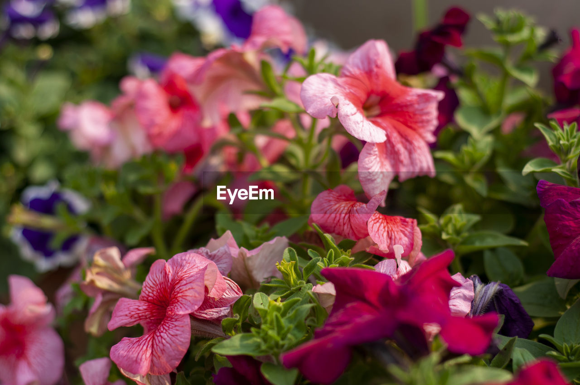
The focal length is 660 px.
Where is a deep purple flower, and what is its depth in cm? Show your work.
Pixel: (45, 238)
Edge pixels: (46, 269), (52, 183)
Apparent size = sqrt((52 - 46)^2 + (269 - 183)^2) = 86 px
Actual size ≈ 5.7 cm
Distance = focal length * actual size / apparent size = 660 * 5.7 / 86 = 43.7 cm
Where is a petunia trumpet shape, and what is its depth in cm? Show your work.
Pixel: (378, 115)
Edge pixels: (342, 68), (422, 174)
Apparent size = sqrt((422 - 342)^2 + (174 - 68)^2) = 133 px
Actual size ≈ 5.8 cm
Distance = focal length * actual size / apparent size = 660 * 5.8 / 133 = 28.8 cm
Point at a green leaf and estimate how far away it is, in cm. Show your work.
Pixel: (486, 242)
Edge pixels: (457, 246), (526, 242)
Apparent size = sqrt((526 - 457)^2 + (246 - 242)^2) = 69 px
Actual size ≈ 3.2 cm
Distance = focal length * actual size / apparent size = 660 * 3.2 / 69 = 30.6 cm
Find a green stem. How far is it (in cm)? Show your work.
Pixel: (159, 228)
Edge pixels: (157, 194), (161, 257)
Apparent size = sqrt((161 - 157)^2 + (257 - 194)^2) = 63 px
Actual size ≈ 3.5 cm
Distance = focal length * actual size / apparent size = 660 * 3.5 / 63 = 36.7 cm
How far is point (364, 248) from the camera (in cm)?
27.8
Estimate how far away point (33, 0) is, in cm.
54.0
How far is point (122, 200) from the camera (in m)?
0.36
